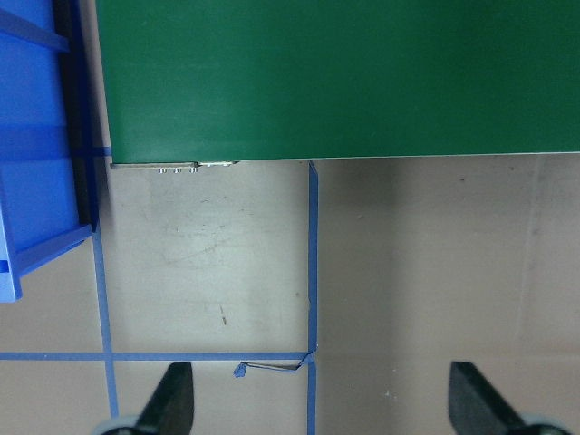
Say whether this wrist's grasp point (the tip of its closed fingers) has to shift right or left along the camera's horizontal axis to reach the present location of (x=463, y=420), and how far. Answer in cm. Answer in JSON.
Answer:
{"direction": "right", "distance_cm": 4.2}

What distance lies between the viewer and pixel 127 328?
0.486m

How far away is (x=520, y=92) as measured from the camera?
1.212ft

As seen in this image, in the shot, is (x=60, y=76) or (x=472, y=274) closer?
(x=60, y=76)

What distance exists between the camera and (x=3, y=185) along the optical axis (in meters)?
0.321

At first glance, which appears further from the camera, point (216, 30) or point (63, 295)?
point (63, 295)

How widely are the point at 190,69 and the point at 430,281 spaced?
33.4 cm

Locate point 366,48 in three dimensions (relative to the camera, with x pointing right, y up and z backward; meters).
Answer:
(0.064, 0.147, -0.362)

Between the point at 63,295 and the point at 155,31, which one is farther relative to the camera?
the point at 63,295

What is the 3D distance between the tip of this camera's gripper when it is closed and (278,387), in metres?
0.371

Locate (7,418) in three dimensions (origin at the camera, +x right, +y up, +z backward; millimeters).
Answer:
(-348, -243, -509)

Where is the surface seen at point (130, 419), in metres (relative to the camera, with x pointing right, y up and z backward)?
(-0.197, -0.243, -0.510)

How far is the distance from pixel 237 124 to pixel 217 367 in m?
0.289

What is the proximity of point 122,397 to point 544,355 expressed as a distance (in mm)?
503

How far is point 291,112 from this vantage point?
0.372 m

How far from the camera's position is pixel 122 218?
0.460 meters

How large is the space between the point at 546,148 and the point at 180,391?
1.246 ft

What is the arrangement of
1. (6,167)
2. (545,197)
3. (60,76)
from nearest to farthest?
(6,167)
(60,76)
(545,197)

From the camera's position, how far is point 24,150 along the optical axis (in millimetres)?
362

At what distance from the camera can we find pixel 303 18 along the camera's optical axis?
0.357m

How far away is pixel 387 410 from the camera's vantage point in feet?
1.664

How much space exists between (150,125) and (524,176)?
15.15 inches

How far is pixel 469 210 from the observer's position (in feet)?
1.505

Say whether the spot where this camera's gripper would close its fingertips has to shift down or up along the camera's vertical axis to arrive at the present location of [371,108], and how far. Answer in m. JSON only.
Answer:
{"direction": "up", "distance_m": 0.156}

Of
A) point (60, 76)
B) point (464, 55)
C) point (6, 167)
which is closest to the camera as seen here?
point (6, 167)

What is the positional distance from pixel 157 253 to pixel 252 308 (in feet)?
0.406

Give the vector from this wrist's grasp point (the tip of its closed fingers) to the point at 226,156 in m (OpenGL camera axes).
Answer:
(-0.072, 0.114, -0.218)
